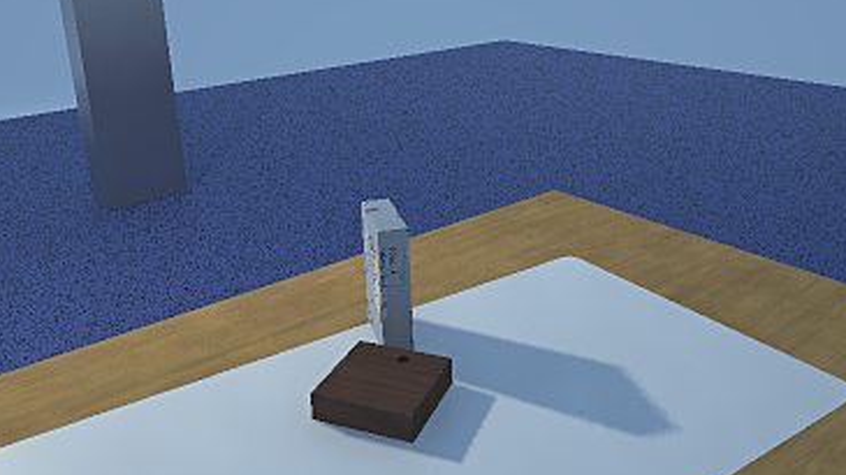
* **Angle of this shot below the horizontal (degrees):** 23 deg
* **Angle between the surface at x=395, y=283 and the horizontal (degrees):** 90 deg
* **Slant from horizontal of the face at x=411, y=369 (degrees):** 2 deg
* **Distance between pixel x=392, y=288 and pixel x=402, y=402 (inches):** 4in
